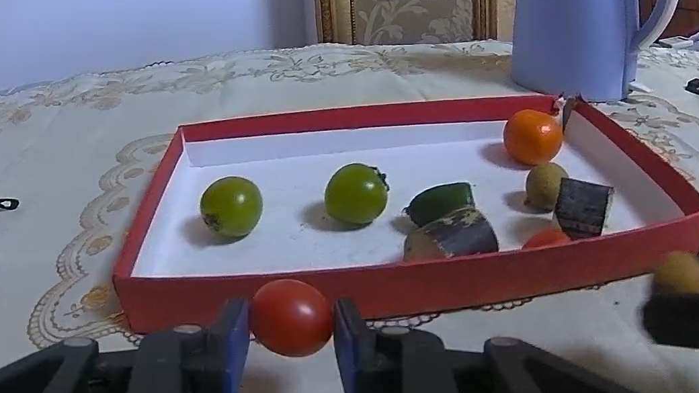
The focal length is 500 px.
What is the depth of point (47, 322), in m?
0.23
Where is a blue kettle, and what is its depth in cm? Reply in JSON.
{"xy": [578, 31], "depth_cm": 43.5}
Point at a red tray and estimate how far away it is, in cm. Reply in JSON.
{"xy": [664, 207], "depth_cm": 24.7}
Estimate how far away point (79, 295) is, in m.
0.25
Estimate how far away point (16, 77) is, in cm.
91.7
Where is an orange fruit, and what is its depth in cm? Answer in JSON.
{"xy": [529, 135], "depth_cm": 32.0}
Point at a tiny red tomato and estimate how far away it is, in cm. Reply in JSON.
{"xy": [291, 320], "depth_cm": 13.9}
